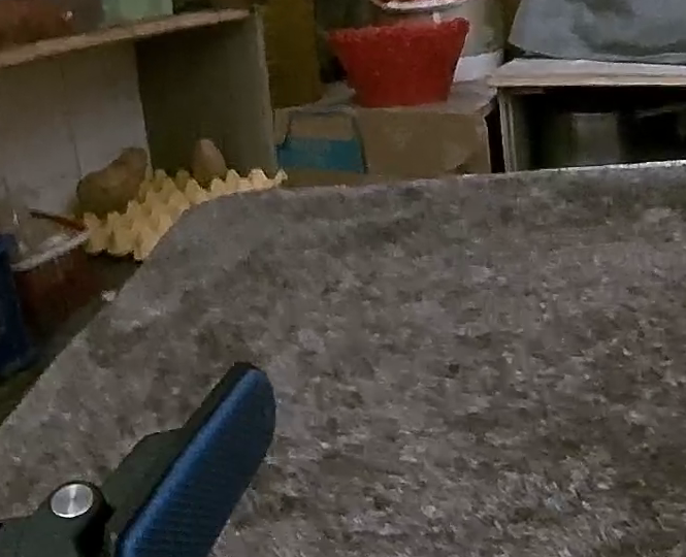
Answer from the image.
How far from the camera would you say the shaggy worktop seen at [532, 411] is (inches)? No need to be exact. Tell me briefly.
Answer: Depth: 12 in.
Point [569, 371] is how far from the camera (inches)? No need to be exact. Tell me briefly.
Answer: Approximately 13 in.
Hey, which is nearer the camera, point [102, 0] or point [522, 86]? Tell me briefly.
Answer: Going with point [102, 0].
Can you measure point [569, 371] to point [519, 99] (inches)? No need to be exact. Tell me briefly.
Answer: It's about 30 in.
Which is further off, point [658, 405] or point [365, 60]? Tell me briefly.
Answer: I'd go with point [365, 60].
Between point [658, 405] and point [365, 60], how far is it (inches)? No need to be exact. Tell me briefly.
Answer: Roughly 32 in in a straight line.
